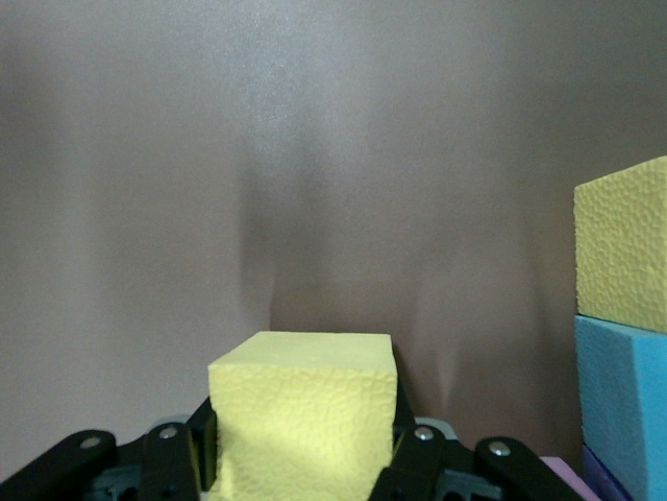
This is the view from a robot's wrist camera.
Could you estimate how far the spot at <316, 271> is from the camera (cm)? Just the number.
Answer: 19.6
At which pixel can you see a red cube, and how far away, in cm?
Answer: Not in view.
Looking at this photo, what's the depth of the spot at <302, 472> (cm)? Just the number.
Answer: 12.2
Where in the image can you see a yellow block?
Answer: <304, 412>
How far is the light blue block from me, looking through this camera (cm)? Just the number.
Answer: 14.2
